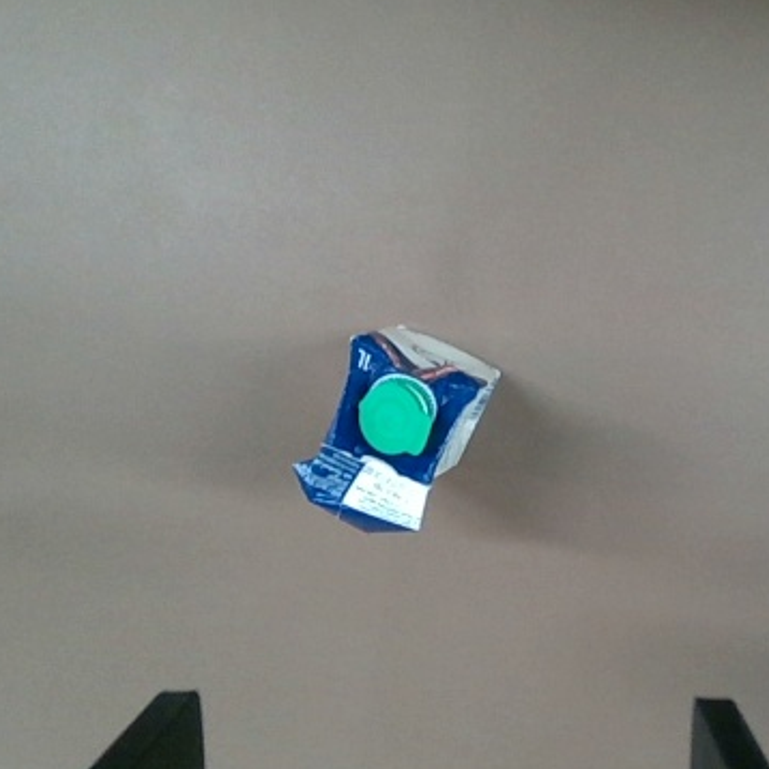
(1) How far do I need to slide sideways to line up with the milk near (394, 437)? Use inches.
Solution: 1.4 to the left
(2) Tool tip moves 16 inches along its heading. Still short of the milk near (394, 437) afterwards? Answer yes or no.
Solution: no
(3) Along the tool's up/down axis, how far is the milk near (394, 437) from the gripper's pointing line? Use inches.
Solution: 1.1 up
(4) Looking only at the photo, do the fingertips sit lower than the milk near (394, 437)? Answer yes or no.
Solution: yes
